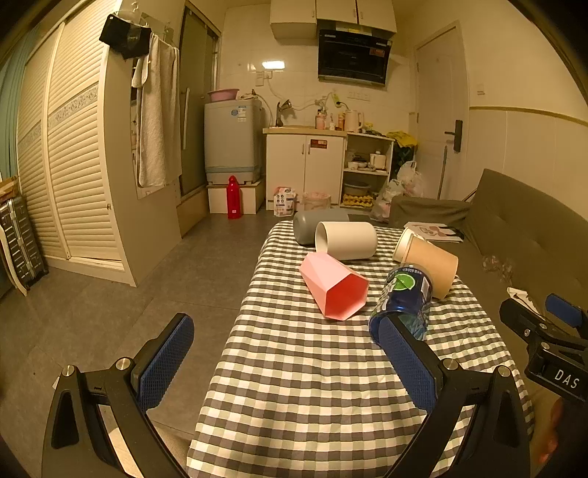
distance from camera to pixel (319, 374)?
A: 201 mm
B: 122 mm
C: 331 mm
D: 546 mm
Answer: A
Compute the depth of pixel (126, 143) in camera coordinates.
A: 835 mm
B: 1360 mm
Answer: A
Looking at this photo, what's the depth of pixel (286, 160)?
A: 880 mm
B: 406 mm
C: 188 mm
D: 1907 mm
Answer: D
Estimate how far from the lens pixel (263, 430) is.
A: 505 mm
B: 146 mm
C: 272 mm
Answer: B
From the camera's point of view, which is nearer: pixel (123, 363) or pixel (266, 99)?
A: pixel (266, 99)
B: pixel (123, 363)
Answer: B
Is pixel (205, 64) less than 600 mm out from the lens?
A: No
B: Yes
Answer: A
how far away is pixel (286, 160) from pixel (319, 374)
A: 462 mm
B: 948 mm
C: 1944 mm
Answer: C
